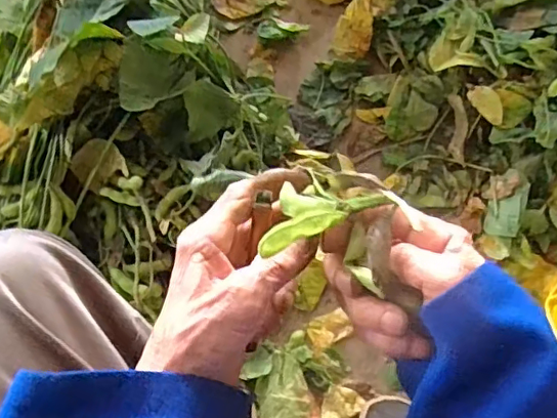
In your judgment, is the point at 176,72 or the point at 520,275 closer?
the point at 176,72

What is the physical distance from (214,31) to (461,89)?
342mm

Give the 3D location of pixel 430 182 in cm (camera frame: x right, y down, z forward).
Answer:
(18.8, -3.2, 71.4)

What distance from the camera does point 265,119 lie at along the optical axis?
2.312 feet

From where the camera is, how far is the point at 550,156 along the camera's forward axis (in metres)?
0.670

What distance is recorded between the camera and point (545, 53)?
66.9cm

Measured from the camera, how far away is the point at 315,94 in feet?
2.503

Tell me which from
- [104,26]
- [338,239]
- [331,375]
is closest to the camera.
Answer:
[338,239]

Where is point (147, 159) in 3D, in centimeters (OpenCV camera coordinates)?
(-15.1, -5.7, 66.0)

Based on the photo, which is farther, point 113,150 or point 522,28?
point 522,28

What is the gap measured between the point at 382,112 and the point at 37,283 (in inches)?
20.93

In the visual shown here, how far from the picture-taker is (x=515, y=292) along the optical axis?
0.276m

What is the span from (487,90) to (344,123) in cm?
17.7

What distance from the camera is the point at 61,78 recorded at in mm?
603

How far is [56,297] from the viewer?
1.066ft

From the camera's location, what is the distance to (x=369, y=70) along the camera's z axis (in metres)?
0.783

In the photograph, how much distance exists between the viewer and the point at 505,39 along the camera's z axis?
27.15 inches

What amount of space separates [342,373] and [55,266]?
41.1 centimetres

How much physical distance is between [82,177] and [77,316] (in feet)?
1.060

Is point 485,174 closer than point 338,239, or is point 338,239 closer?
point 338,239

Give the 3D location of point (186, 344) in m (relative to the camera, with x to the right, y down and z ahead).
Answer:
(-0.046, 0.068, 0.288)

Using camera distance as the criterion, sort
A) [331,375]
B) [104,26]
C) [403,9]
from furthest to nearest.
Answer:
[403,9], [331,375], [104,26]

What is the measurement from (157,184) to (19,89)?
6.74 inches
